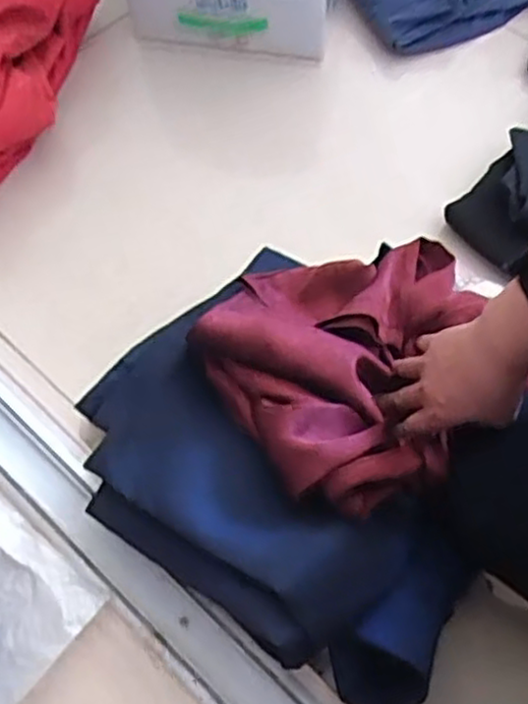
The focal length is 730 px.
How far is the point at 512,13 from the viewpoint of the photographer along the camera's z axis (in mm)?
1019

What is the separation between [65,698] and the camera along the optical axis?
0.56 metres

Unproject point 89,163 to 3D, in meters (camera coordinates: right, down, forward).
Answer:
(-0.211, -0.235, 0.957)

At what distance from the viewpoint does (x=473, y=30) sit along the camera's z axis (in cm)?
100.6

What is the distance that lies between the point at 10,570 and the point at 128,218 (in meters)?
0.51

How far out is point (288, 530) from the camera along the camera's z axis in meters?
0.53

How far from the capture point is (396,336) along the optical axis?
0.67 metres

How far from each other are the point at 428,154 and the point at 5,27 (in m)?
0.56

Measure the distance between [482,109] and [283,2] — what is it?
1.016 ft

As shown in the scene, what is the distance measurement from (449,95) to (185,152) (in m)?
0.38

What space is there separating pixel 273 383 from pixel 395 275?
0.584 feet

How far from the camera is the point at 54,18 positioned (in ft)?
3.26

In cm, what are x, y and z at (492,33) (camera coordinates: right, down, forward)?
(32.8, -45.2, 101.1)

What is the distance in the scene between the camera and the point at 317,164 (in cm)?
104.6

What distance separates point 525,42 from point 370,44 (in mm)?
230

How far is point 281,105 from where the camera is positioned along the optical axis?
1.03 m

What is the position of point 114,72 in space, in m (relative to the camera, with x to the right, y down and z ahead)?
(-0.186, -0.361, 0.986)

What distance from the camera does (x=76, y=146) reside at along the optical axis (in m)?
0.95
